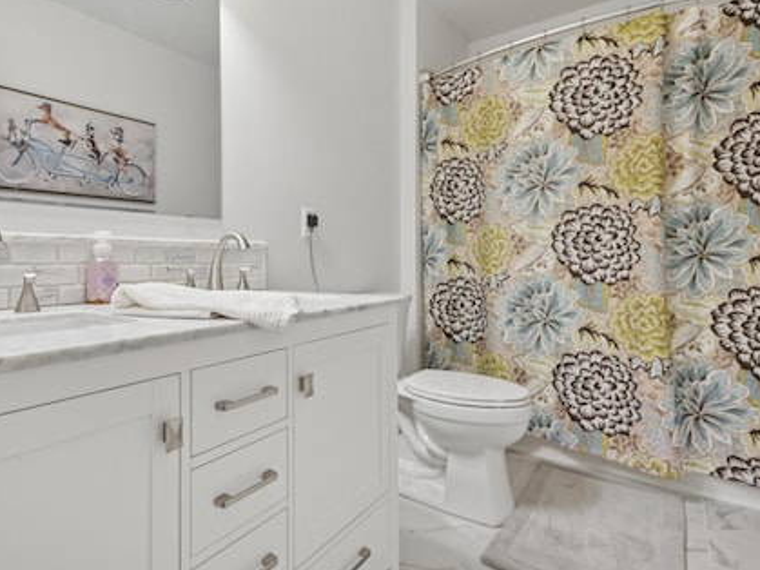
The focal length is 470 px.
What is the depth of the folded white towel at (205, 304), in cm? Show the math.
Edges: (111, 297), (299, 313)
Real size ≈ 35.6 cm
Size in the image = √((299 − 111)² + (313 − 297)²) = 189 px
Distance = focal length × real size / size in the image = 470 × 35.6 / 189 = 88.5 cm
